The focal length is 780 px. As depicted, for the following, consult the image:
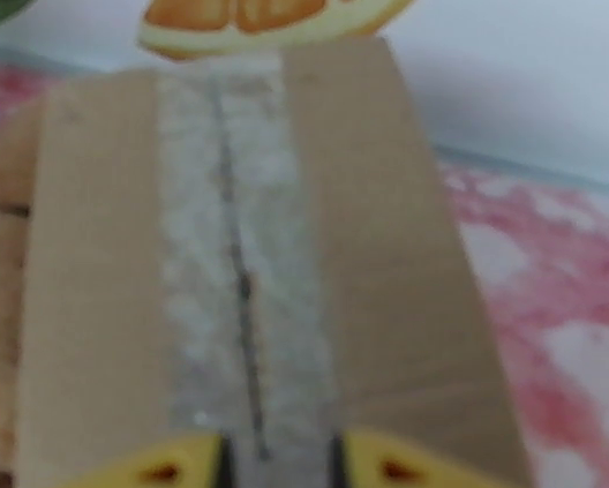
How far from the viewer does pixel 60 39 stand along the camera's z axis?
1.845 ft

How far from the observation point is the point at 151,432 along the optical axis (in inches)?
8.09

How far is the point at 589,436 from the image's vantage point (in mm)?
359

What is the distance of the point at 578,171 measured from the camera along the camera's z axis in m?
0.48

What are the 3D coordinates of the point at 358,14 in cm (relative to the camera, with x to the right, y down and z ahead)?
(3.3, -13.8, 44.9)

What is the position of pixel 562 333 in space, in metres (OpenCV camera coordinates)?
(0.138, 0.053, 0.397)

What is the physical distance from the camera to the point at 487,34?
426 mm

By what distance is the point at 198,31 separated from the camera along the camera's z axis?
504 mm

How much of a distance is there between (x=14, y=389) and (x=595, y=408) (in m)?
0.28

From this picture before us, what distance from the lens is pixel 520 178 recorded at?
0.49 metres

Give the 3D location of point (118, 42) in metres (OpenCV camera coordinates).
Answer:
(-0.138, -0.146, 0.541)

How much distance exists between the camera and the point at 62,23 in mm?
548

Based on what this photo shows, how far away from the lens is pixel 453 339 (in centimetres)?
22.2

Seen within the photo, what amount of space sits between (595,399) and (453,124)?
0.676 feet

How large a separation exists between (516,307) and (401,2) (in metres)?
0.19
